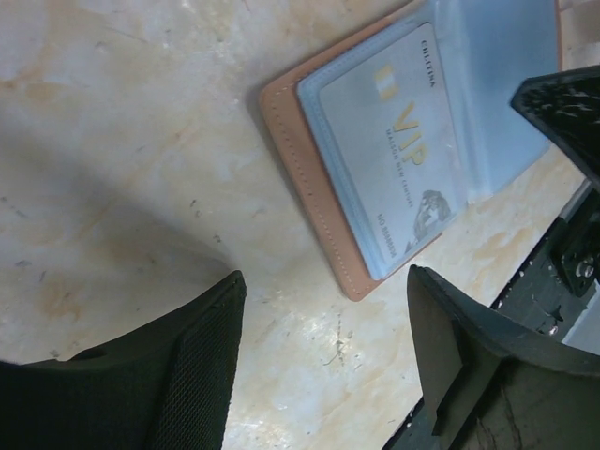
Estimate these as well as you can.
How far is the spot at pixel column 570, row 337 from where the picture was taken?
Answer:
I'd estimate 13.0 inches.
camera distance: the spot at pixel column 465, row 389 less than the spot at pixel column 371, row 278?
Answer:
Yes
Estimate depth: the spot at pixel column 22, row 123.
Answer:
Somewhere near 4.3 inches.
